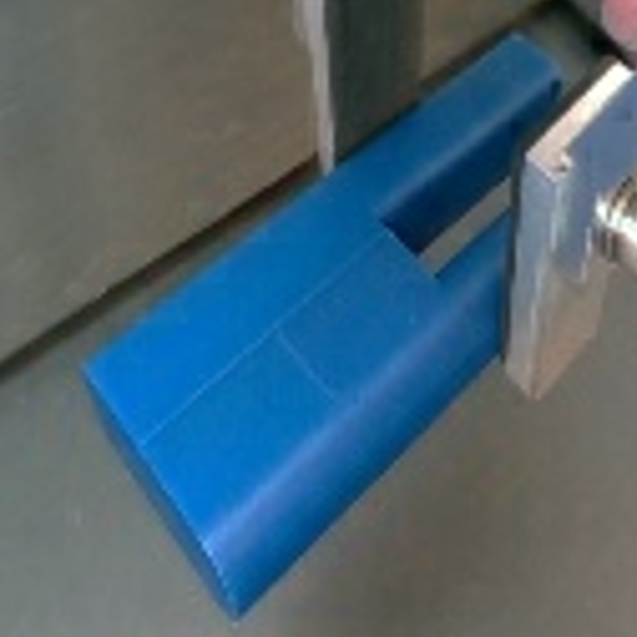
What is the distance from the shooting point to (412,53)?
14.6 cm

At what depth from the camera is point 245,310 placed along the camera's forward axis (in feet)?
0.421

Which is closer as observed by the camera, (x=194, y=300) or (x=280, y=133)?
(x=194, y=300)

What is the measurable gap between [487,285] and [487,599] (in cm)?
10.8

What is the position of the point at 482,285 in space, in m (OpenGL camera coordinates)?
(0.027, 0.004, -0.130)

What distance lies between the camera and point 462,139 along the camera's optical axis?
0.149 m

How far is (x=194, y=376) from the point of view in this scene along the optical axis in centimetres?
12.2

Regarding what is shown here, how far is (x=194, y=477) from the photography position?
0.113 m

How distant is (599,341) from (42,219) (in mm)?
179

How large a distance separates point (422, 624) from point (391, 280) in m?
0.109

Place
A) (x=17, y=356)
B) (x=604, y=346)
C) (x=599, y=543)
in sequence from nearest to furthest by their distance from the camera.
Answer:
(x=599, y=543)
(x=604, y=346)
(x=17, y=356)

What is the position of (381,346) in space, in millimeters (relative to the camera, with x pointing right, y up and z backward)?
(10, -3, -123)

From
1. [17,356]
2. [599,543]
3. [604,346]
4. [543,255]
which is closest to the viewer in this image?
[543,255]

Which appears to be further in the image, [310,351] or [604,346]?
[604,346]

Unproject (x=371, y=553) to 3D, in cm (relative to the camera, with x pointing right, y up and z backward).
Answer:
(1.6, -5.1, -22.6)

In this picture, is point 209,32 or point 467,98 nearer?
point 467,98

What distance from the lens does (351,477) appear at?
0.117 meters

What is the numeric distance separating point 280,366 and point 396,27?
0.170 feet

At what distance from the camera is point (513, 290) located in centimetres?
12.1

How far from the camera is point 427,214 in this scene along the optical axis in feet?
0.478

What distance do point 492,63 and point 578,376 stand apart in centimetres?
10.9

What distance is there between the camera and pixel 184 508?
0.361 ft

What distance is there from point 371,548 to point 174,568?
57mm
